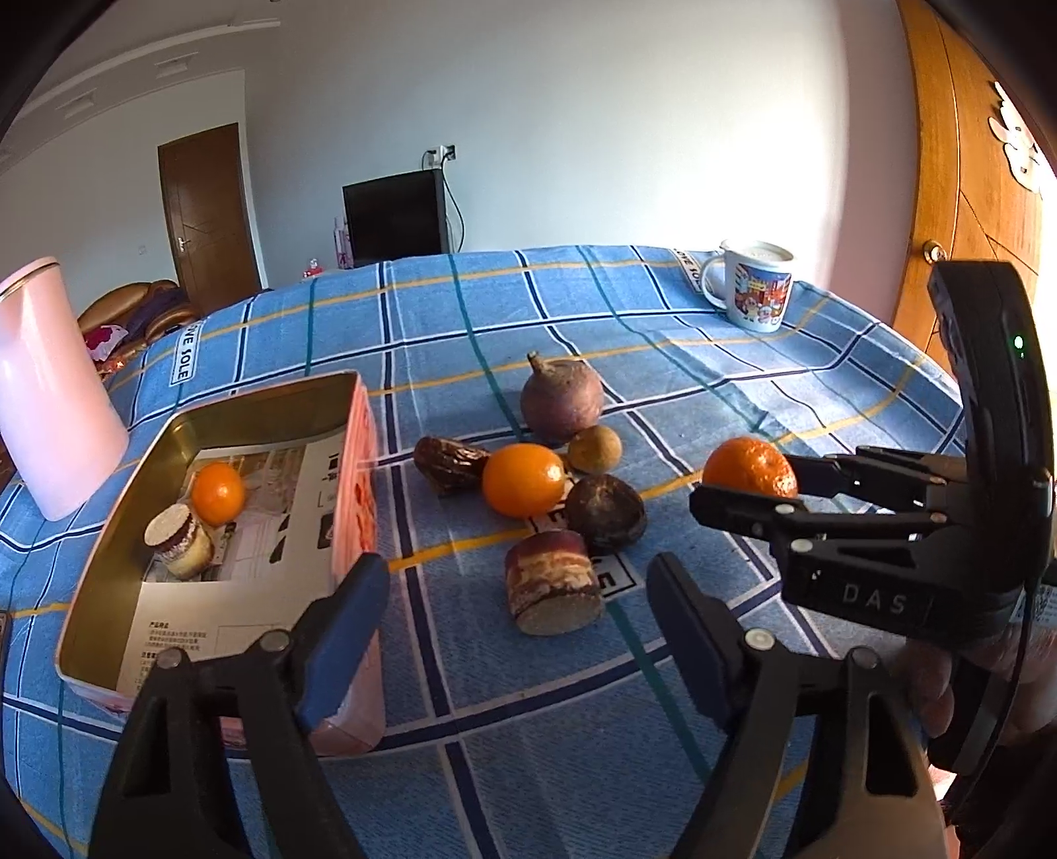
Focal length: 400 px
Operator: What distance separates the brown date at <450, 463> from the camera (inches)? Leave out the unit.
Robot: 7.5
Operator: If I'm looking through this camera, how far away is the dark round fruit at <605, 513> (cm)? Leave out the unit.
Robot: 17.0
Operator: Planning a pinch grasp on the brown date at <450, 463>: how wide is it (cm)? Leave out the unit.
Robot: 3.5
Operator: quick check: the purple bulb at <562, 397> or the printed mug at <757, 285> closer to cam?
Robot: purple bulb
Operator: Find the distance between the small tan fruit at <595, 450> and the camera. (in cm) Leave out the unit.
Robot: 20.8
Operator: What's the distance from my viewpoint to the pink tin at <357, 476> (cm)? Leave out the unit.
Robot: 17.2
